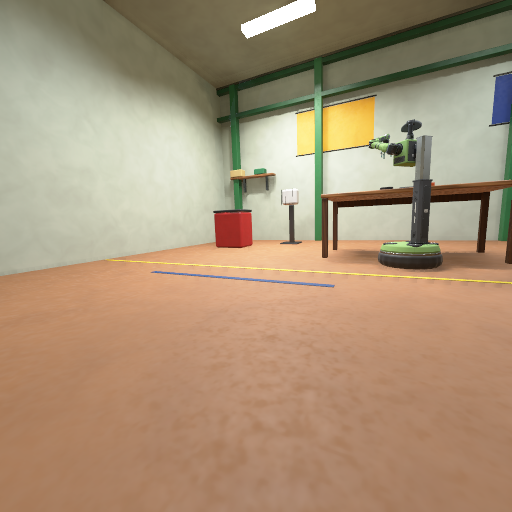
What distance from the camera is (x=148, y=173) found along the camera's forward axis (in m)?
4.802

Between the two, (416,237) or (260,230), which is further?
(260,230)

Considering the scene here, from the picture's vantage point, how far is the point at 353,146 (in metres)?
5.560

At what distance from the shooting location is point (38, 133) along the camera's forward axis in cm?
324.6

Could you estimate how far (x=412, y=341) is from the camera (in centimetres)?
108.1

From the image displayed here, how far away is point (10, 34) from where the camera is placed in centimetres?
297.6

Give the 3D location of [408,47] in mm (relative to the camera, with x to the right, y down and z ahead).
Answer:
(2982, -4078, 4893)

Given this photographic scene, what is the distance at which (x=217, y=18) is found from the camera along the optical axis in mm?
4365

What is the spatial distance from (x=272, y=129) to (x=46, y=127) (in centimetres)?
461.5

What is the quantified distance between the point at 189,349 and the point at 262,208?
5.909 meters

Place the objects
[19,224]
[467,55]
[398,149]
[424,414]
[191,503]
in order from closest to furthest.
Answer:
[191,503]
[424,414]
[398,149]
[19,224]
[467,55]

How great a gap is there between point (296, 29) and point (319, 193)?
3.098 meters

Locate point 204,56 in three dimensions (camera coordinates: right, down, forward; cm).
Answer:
(-110.2, -426.8, 535.3)

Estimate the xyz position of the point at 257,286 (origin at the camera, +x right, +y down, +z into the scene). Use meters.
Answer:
(0.012, 0.252, 2.071)

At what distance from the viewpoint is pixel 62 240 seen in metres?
3.529

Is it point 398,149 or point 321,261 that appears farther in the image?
point 321,261

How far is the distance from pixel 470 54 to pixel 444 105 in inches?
30.77

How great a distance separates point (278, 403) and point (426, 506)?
1.232 ft

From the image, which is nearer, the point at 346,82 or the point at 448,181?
the point at 448,181

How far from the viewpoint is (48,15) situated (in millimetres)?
3305

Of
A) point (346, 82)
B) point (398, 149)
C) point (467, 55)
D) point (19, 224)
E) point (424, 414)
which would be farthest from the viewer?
point (346, 82)

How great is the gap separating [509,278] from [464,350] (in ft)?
5.317

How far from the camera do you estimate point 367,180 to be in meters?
5.534
